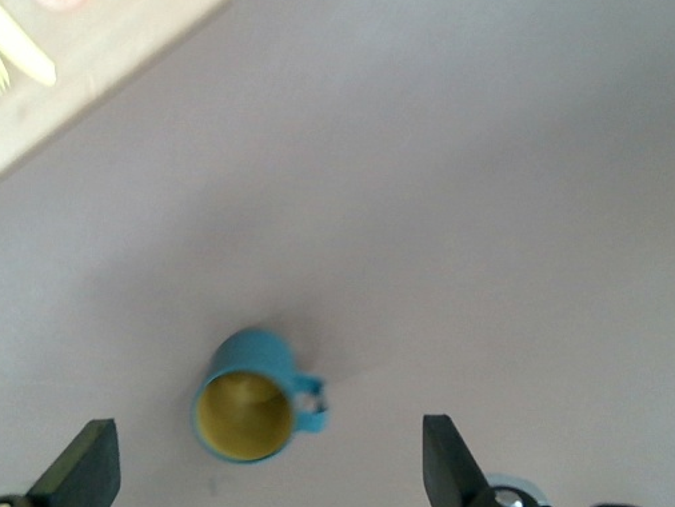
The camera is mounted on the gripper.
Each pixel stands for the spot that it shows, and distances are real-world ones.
[request] Please compute the straight-line distance between pixel [342, 246] and pixel [187, 386]. Answer in a sentence.
[reply] The straight-line distance between pixel [342, 246] and pixel [187, 386] is 199 mm.
[request] For this image, determine the depth of pixel [335, 479]. Answer in a sentence.
[reply] Looking through the camera, pixel [335, 479] is about 514 mm away.
[request] distance from camera to pixel [216, 354]? Answer in a sentence.
[reply] The camera sees pixel [216, 354] at a depth of 466 mm.
[request] Depth estimate for pixel [562, 463], please. Answer in a sentence.
[reply] Seen from the camera, pixel [562, 463] lies at a depth of 523 mm.
[request] If I drew a straight line from pixel [216, 354] to pixel [131, 426], how long would it be? Answer in a sentence.
[reply] The estimated distance from pixel [131, 426] to pixel [216, 354] is 121 mm.
[request] Could you check if pixel [131, 426] is closer to the camera than 300 mm? True or false?
[reply] false
